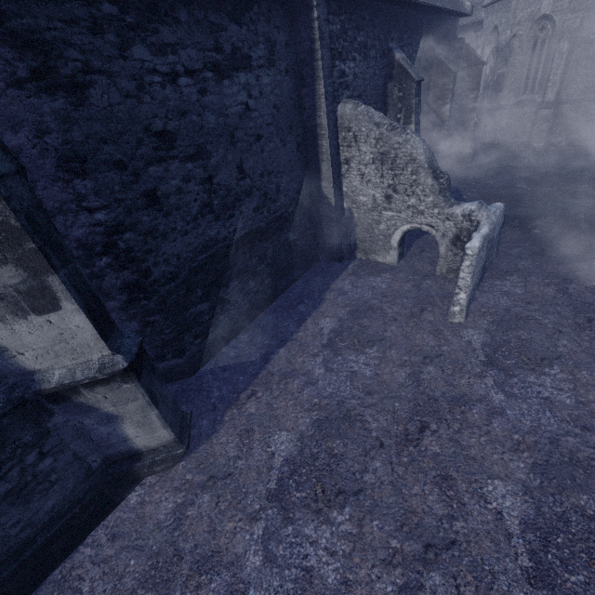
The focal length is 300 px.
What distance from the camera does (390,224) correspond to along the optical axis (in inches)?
354

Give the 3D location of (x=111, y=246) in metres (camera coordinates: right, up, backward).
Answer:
(-3.20, 0.87, -5.11)

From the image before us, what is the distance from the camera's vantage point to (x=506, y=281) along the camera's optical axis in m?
8.02

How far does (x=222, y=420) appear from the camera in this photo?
5863 millimetres

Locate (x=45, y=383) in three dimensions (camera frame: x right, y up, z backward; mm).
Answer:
(-3337, -1137, -3934)

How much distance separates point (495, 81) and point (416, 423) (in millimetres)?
21384

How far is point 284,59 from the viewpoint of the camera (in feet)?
23.7

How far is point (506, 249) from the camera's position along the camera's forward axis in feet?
30.6

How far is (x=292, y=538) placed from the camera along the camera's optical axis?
4.11 metres

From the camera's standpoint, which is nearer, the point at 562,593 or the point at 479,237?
the point at 562,593

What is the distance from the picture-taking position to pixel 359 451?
4938 millimetres

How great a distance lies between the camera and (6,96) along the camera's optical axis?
3.87 meters

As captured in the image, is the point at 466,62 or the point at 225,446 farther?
the point at 466,62

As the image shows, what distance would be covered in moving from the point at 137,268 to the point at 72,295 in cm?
193

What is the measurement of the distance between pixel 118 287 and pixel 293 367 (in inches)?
152

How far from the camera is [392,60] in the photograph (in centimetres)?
980

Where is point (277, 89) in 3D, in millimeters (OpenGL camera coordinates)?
(-486, 5050, -7230)

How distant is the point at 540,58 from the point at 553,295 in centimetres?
1752

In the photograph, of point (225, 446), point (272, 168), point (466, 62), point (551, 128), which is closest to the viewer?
point (225, 446)

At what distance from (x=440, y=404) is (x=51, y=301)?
610 centimetres

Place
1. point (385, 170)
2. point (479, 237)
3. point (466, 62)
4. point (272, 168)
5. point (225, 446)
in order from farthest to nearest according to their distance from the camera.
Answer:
point (466, 62) > point (385, 170) > point (272, 168) > point (479, 237) > point (225, 446)

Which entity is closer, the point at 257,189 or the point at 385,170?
the point at 257,189

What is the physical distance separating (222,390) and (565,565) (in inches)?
227
